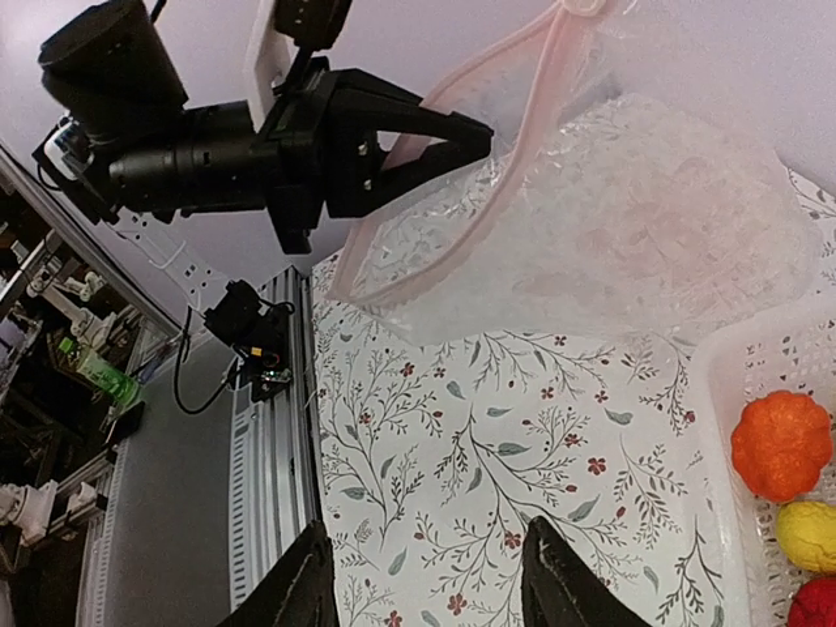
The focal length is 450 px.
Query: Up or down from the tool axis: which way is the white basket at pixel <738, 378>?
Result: It's down.
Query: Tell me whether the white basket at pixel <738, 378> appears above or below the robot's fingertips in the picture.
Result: In the picture, the white basket at pixel <738, 378> is above the robot's fingertips.
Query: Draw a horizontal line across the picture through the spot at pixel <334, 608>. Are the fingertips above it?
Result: Yes.
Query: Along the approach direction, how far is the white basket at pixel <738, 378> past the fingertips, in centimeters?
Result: The white basket at pixel <738, 378>: 15.4 centimeters.
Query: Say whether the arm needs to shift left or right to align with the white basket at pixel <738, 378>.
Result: That's right.
